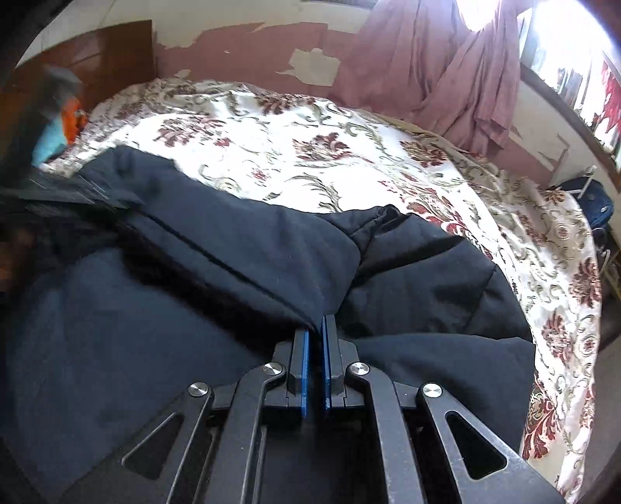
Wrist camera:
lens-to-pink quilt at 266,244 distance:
Can't see any pink quilt
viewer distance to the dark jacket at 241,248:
13 cm
